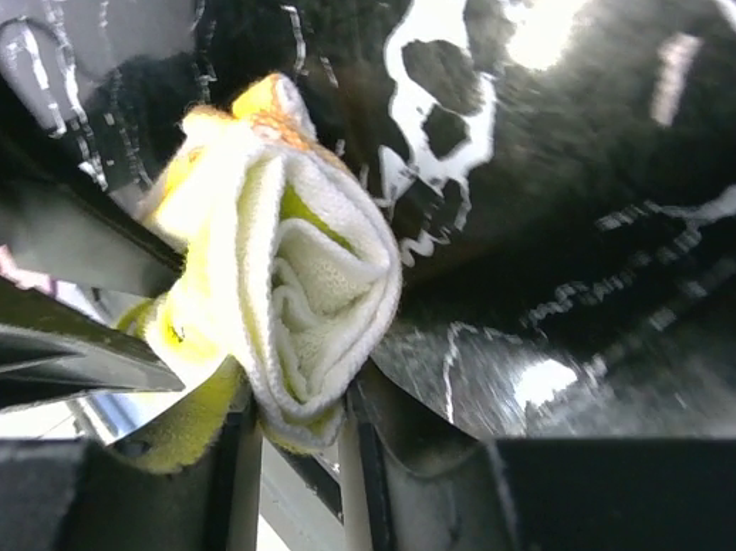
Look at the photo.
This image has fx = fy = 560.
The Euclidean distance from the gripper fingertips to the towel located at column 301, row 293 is 35 mm.
